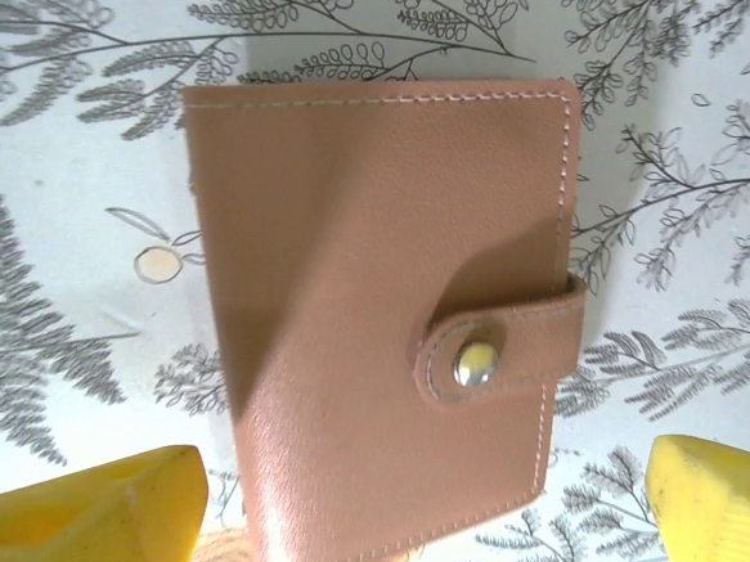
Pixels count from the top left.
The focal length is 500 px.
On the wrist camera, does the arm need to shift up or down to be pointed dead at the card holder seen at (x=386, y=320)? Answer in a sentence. I'd say up.
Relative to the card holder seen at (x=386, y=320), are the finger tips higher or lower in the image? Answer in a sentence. In the image, the finger tips appear lower than the card holder seen at (x=386, y=320).
